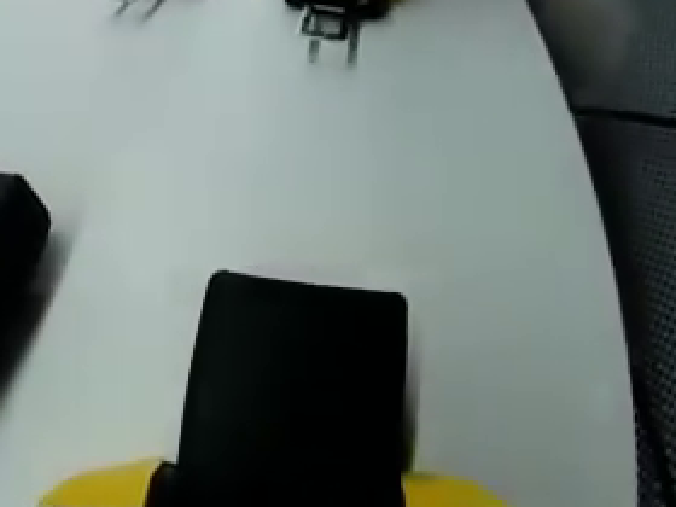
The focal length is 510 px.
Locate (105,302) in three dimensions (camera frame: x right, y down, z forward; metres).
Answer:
(-0.070, 0.016, 0.144)

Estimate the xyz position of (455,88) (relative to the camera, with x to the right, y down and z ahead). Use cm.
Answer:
(5.4, -7.3, 21.9)

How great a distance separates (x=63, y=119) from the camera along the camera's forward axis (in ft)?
0.587

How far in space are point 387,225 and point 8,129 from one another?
0.155 metres

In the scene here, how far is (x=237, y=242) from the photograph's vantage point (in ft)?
0.531

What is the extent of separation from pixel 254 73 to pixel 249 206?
0.230 feet

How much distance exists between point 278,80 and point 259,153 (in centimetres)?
4.2

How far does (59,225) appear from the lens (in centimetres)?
15.5

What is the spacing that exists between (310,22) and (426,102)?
0.224 ft

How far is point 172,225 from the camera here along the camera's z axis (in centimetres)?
16.1

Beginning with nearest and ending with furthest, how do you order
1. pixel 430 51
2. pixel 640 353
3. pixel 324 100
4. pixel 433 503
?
pixel 433 503 < pixel 640 353 < pixel 324 100 < pixel 430 51

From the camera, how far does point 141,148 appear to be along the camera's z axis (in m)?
0.176

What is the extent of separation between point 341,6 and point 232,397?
0.644 feet

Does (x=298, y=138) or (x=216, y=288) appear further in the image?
(x=298, y=138)

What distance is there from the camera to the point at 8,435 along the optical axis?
11.7cm

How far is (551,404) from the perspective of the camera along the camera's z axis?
0.148m

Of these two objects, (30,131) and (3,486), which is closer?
(3,486)

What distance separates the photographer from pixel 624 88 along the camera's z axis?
0.690 ft

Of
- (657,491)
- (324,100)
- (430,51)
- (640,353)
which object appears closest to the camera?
(657,491)

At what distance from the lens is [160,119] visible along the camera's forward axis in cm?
18.5

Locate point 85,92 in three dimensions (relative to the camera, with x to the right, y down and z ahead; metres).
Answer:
(-0.104, -0.067, 0.188)

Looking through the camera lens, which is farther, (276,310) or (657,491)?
(657,491)

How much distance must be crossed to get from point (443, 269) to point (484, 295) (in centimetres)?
1.6
